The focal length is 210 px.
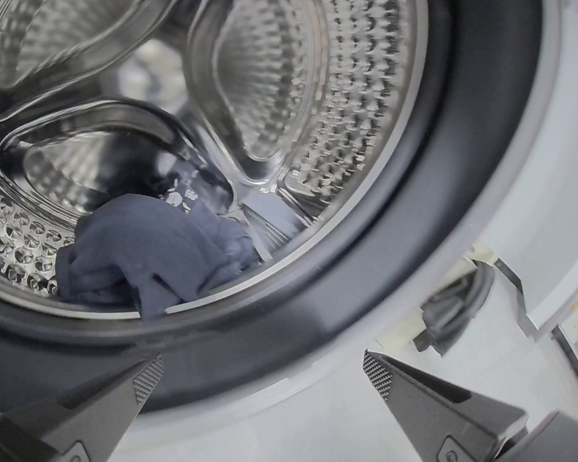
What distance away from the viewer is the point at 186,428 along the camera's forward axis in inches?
3.30

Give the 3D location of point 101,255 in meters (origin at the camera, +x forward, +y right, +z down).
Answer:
(0.127, -0.145, 0.017)

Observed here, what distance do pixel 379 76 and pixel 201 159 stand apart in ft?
0.885

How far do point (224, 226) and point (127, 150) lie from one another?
177 millimetres

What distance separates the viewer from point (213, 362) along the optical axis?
0.119 meters

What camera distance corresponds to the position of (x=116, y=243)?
132mm

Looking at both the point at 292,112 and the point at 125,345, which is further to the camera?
the point at 292,112

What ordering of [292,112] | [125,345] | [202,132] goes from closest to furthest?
1. [125,345]
2. [202,132]
3. [292,112]

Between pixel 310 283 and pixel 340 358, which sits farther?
pixel 310 283

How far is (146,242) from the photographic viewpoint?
13.9 centimetres

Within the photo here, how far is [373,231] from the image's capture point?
0.499 ft

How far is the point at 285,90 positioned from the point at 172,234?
0.963 ft

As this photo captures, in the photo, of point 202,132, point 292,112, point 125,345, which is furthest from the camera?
point 292,112

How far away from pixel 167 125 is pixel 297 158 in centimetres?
21.7

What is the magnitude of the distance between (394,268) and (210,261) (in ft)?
0.490

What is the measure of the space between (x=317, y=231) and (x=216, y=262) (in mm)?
96

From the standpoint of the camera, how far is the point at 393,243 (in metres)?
0.140

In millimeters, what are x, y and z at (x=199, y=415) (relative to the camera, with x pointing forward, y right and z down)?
(91, -49, 108)

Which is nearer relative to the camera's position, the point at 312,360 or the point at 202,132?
the point at 312,360

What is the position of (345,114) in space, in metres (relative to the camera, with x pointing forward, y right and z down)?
(0.298, 0.086, -0.173)

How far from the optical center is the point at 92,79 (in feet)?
0.492

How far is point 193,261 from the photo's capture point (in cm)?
16.0

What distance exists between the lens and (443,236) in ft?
0.383
